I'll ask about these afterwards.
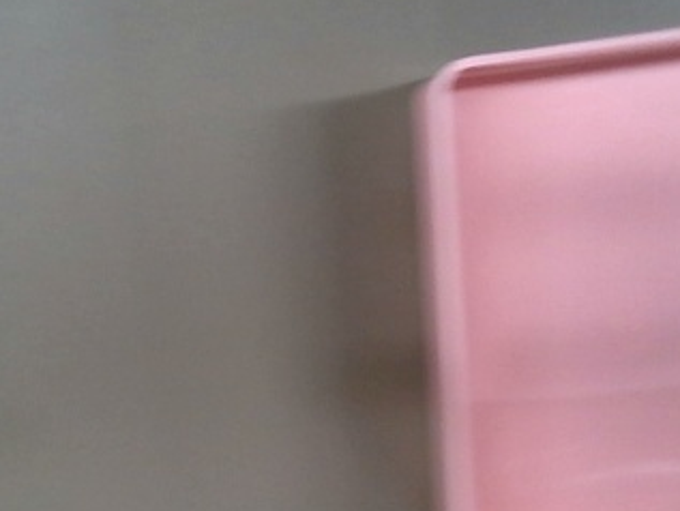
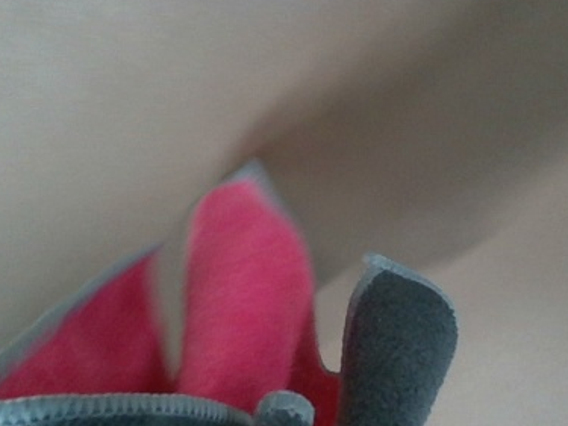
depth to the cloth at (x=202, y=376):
17.0 cm
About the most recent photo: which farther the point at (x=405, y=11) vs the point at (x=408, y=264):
the point at (x=408, y=264)
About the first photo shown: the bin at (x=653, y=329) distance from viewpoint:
51.3 cm
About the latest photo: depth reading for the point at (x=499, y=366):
34.5 cm
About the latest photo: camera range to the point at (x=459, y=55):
25.8 cm
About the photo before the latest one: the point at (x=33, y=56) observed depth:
44.9 cm
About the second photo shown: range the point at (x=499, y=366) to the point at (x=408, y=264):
9.9 cm
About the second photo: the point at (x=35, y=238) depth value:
30.6 cm
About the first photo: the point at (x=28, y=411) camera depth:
49.0 cm
